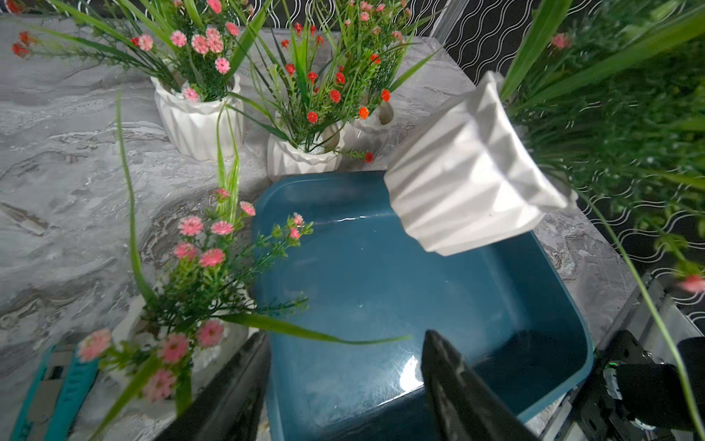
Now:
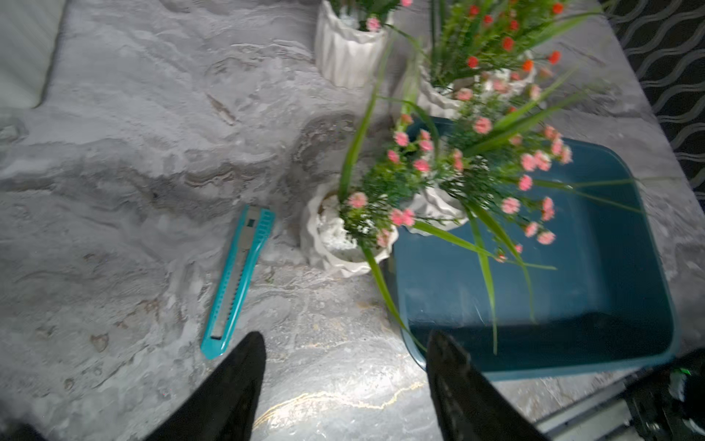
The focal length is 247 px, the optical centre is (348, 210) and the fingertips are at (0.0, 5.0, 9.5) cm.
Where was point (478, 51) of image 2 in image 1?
[318, 106]
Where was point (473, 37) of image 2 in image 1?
[307, 93]
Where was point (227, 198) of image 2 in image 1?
[23, 342]
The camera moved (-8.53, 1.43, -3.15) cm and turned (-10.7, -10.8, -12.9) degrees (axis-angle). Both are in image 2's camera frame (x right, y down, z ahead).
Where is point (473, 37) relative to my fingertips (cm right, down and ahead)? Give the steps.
Same point in image 1: (307, 93)
Lens distortion: small
Without the rotation = (307, 93) rotated by (10.7, 10.8, 12.9) degrees = (387, 29)
Parallax in x = 387 − 473 = -86 px
Pixels from centre = 387 − 348 = 39 px
Depth = (focal length × move right − pixels from centre × move ahead) / parallax = (247 × (-8.53) − 39 × (-3.15)) / (-86) = (-2106.91 − (-122.85)) / (-86) = -1984.06 / (-86) = 23.1 cm
Right of the camera ≈ 11.8 cm
Down from the camera ≈ -15.2 cm
Offset = (right, down, depth) − fingertips = (11.8, -15.2, 23.1) − (0.0, 5.0, 9.5) = (11.8, -20.2, 13.6) cm
Between the fingers? no
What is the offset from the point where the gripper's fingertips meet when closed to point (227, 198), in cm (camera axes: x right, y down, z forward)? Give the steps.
Same point in image 1: (23, 342)
Lens distortion: small
Without the rotation = (23, 342) rotated by (10.7, 10.8, 12.9) degrees = (125, 217)
Parallax in x = 125 − 227 = -102 px
Pixels from centre = 125 − 348 = -223 px
Depth = (focal length × move right − pixels from centre × move ahead) / parallax = (247 × (-8.53) − (-223) × (-3.15)) / (-102) = (-2106.91 − 702.45) / (-102) = -2809.36 / (-102) = 27.5 cm
Right of the camera = (x − centre x) × depth / focal length = (227 − 348) × 27.5 / 247 = -13.5 cm
Down from the camera = (y − centre y) × depth / focal length = (198 − 210) × 27.5 / 247 = -1.3 cm
Offset = (right, down, depth) − fingertips = (-13.5, -1.3, 27.5) − (0.0, 5.0, 9.5) = (-13.5, -6.3, 18.0) cm
Between the fingers? no
